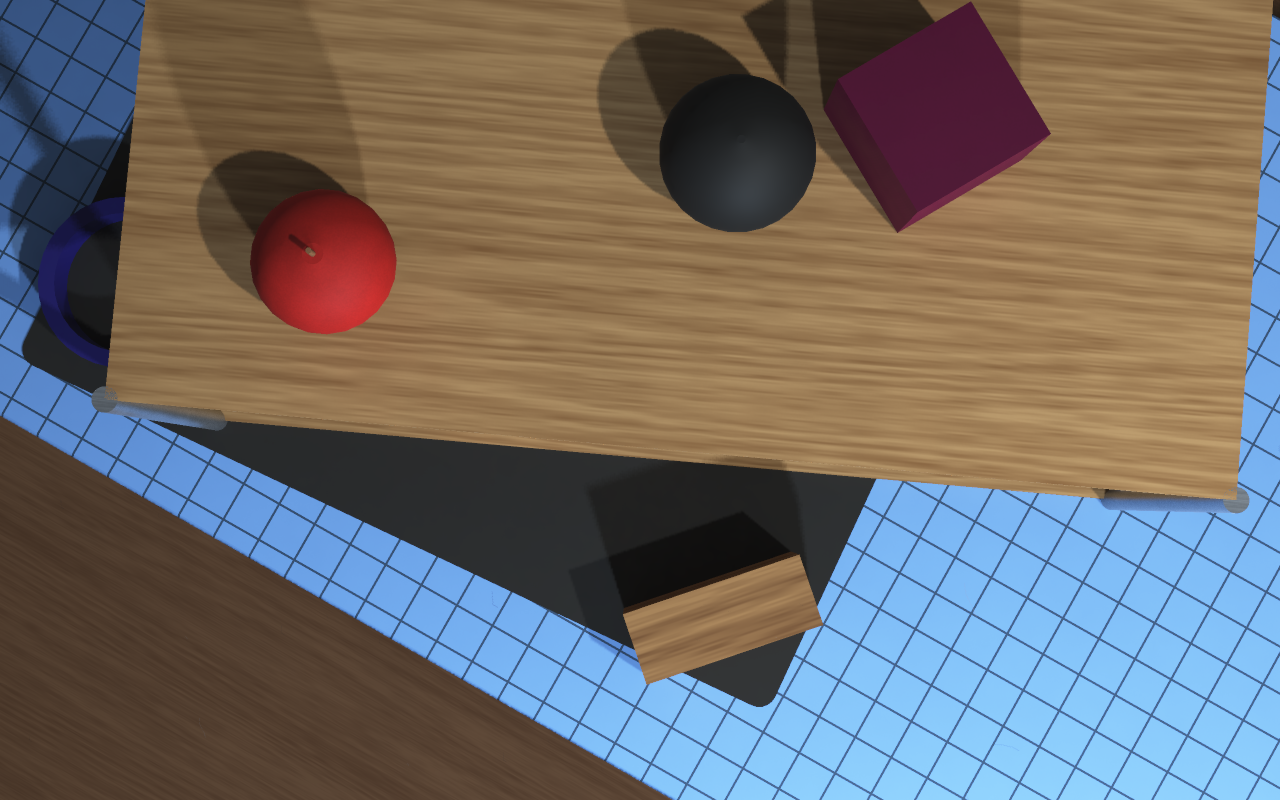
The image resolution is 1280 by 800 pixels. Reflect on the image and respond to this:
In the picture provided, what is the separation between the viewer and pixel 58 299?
1.076 meters

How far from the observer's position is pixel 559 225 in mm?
866

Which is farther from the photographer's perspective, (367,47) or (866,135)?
(367,47)

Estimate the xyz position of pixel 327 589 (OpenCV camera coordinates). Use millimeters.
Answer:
(-173, 105, 1088)

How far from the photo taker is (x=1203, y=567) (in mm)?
1088

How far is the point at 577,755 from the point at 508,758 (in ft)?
0.207

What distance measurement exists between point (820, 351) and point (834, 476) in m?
0.237

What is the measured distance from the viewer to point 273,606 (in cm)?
180.4

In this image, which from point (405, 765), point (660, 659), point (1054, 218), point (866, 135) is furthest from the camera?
point (405, 765)

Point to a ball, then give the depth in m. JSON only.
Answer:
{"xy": [737, 153], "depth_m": 0.801}

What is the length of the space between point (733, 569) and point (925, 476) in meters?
0.118

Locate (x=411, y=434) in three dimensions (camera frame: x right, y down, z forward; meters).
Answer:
(-0.126, 0.019, 1.085)

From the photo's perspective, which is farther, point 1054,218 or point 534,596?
point 534,596

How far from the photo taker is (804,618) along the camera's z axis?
1.029m

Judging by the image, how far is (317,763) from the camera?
1797mm

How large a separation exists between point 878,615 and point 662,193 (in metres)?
0.328

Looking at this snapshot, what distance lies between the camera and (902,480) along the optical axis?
3.553 feet

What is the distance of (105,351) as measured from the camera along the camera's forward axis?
1070 millimetres
